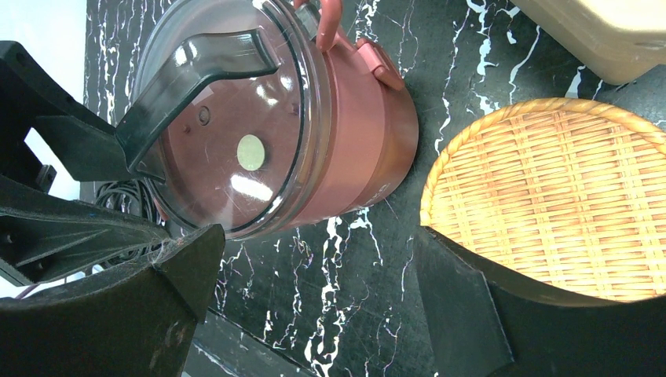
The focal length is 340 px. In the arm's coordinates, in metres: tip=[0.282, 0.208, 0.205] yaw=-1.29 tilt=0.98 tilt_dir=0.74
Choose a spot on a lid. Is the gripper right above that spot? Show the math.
Lid: at (229, 111)
Going straight down, the gripper lands at: (429, 206)
Gap right in the picture ≈ -0.070 m
Gap up in the picture ≈ 0.062 m
Picture right, in the arm's axes = (cos(yaw), sin(yaw)) = (cos(-1.29), sin(-1.29)) = (0.277, -0.961)
Picture up, in the arm's axes = (-sin(yaw), cos(yaw)) = (0.961, 0.277)
Move = gap right × picture right + gap up × picture up = -0.070 × (0.277, -0.961) + 0.062 × (0.961, 0.277) = (0.040, 0.084) m
Goal = tip + move = (0.282, 0.208) + (0.040, 0.084) = (0.322, 0.292) m
Distance to move = √(0.040² + 0.084²) = 0.093 m
Lined up (within 0.02 m)? 0.093 ≥ 0.02, so no
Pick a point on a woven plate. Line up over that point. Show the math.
Woven plate: at (544, 192)
Going straight down, the gripper lands at: (429, 206)
Gap right in the picture ≈ 0.084 m
Gap up in the picture ≈ 0.013 m
Picture right, in the arm's axes = (cos(yaw), sin(yaw)) = (cos(-1.29), sin(-1.29)) = (0.277, -0.961)
Picture up, in the arm's axes = (-sin(yaw), cos(yaw)) = (0.961, 0.277)
Move = gap right × picture right + gap up × picture up = 0.084 × (0.277, -0.961) + 0.013 × (0.961, 0.277) = (0.036, -0.077) m
Goal = tip + move = (0.282, 0.208) + (0.036, -0.077) = (0.318, 0.131) m
Distance to move = √(0.036² + (-0.077)²) = 0.085 m
Lined up to begin with (within 0.02 m)? 0.085 ≥ 0.02, so no
